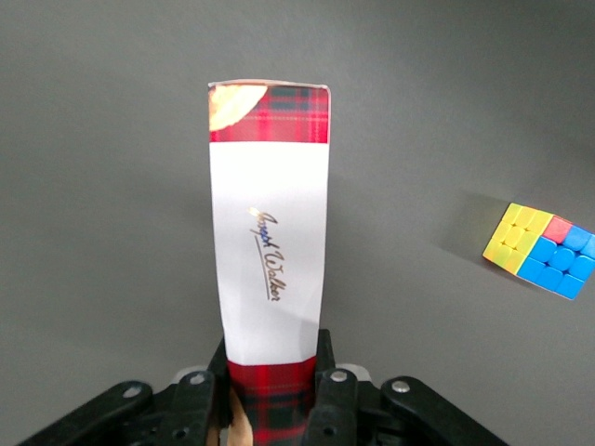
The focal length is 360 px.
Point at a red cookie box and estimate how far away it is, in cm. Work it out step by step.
Location: (271, 237)
Edges: (216, 262), (324, 262)
Apparent size = 324 - 216 = 108 px
Real size ≈ 3.5 cm
Depth = focal length * real size / apparent size = 360 * 3.5 / 108 = 11.7 cm
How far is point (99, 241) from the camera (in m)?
0.33
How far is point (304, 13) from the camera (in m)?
0.29
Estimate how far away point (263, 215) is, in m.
0.11
